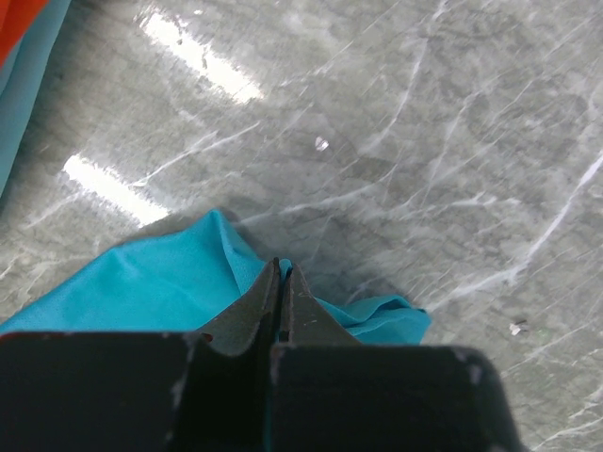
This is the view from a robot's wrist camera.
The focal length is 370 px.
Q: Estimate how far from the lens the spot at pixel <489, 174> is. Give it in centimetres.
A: 20.8cm
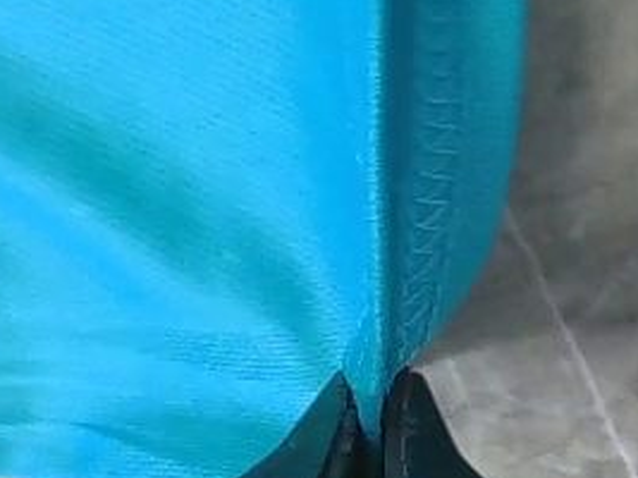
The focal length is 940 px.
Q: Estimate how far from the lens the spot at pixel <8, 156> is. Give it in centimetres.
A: 17.5cm
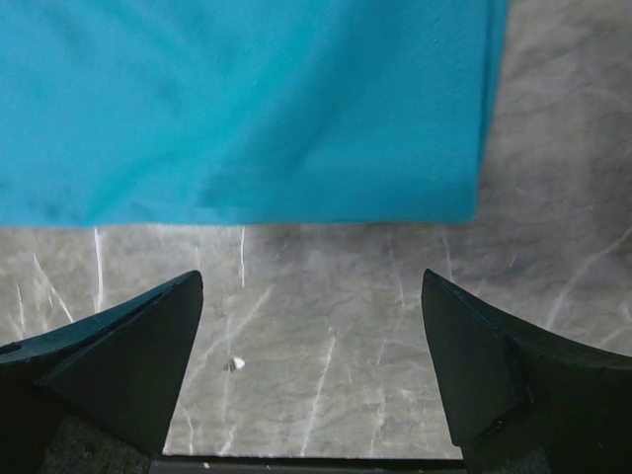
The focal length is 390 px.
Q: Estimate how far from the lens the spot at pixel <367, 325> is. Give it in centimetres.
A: 18.5cm
